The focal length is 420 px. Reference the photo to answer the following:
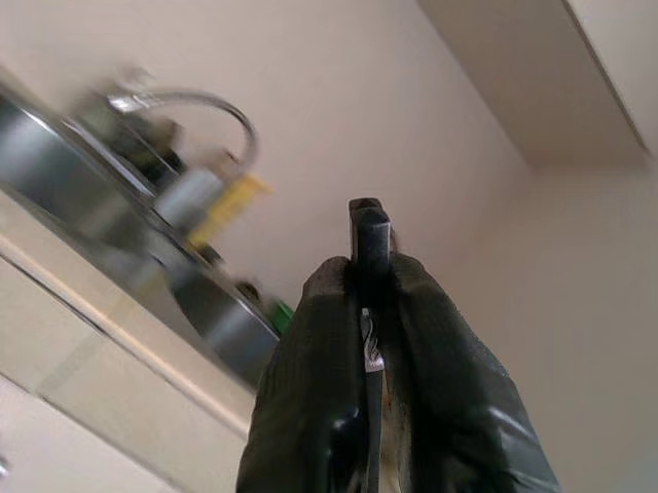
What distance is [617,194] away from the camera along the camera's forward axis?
86.7 cm

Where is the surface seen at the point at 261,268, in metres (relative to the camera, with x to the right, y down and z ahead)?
(-0.149, 0.063, 0.937)

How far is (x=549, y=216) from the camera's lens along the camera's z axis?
3.069 ft

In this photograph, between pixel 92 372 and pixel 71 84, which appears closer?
pixel 92 372

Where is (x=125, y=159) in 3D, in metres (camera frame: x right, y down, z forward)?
(-0.374, -0.149, 0.771)

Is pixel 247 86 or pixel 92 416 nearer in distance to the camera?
pixel 92 416

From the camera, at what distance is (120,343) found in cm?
34.9

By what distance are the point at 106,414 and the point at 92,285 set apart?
11.2 cm

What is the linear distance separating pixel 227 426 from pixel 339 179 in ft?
2.134

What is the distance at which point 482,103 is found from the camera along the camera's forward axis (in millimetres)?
1036

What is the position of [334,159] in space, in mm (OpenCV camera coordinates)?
(14, -182, 939)

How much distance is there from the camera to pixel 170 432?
38.0cm

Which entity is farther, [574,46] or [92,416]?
[574,46]

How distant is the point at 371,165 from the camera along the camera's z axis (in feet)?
3.179

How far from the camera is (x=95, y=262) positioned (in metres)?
0.410

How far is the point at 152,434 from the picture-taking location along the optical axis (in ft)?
1.232

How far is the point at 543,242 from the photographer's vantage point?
89.0cm

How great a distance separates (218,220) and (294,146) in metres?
0.228

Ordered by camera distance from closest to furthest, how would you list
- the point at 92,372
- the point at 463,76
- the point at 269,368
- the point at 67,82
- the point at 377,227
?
the point at 269,368, the point at 377,227, the point at 92,372, the point at 67,82, the point at 463,76

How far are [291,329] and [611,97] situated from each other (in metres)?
0.978

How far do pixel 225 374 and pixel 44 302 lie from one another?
17.0 cm

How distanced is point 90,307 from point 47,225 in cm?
11.0

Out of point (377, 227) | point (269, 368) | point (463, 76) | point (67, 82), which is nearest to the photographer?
point (269, 368)
